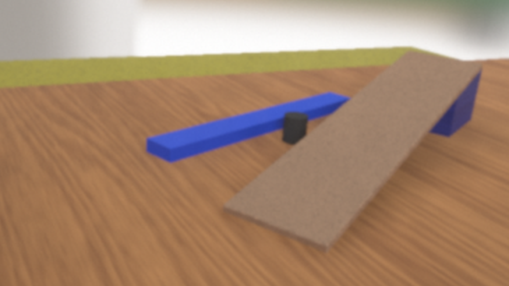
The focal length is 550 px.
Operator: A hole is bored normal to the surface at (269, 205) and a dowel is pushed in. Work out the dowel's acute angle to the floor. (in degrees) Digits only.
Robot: 78
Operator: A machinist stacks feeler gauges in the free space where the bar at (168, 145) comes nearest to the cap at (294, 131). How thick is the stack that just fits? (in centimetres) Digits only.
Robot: 1.2
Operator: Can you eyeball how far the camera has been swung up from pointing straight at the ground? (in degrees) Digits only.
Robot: 70
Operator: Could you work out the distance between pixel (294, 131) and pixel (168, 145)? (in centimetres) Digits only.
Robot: 8.2
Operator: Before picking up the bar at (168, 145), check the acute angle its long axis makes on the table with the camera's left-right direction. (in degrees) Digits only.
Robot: 48
